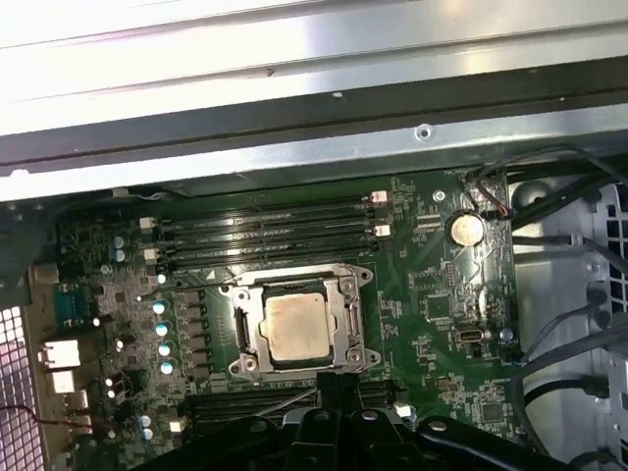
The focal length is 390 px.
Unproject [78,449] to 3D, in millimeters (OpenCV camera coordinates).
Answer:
(-157, 141, 258)

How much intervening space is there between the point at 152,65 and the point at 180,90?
0.027 m

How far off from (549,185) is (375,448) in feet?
0.770

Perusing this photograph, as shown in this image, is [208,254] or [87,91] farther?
[87,91]

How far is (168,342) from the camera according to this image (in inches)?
10.37

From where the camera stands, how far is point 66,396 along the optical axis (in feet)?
0.840

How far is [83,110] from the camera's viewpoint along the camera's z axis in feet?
0.932

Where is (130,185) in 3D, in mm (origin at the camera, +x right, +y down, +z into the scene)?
(-52, -16, 111)

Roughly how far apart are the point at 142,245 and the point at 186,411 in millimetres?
115

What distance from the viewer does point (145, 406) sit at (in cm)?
27.0

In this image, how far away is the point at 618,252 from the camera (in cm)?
24.1

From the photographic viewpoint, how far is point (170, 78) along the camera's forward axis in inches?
10.95

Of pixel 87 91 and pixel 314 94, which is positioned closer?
pixel 314 94

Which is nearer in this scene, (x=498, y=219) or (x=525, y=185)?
(x=498, y=219)

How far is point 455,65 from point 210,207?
7.61 inches

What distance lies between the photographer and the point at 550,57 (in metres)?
0.258

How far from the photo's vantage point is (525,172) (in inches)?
10.18

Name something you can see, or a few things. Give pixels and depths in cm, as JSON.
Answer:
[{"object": "green board", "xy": [432, 285], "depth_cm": 25.3}, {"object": "cover", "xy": [345, 325], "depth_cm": 25.1}]
